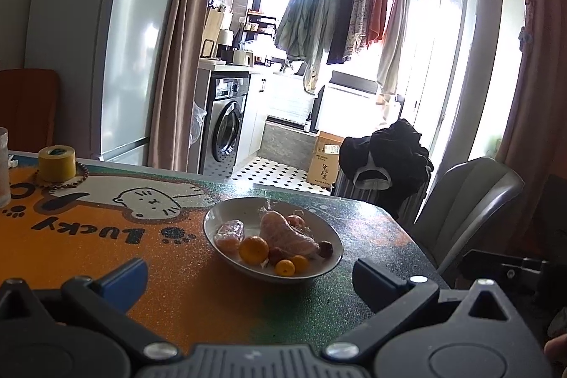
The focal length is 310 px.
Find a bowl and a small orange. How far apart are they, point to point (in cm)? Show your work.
Bowl: pixel (245, 210), depth ≈ 51.2 cm
Small orange: pixel (254, 250), depth ≈ 40.1 cm
Gap across the image ≈ 4.6 cm
Depth gap = 51.2 - 40.1 = 11.1 cm
Total distance = √(gap across the image² + depth gap²) = √(4.6² + 11.1²) = 12.0 cm
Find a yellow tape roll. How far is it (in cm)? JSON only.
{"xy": [57, 167], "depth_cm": 51.0}
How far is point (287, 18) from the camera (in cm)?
203.2
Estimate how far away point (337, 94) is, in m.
2.766
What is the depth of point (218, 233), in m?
0.431
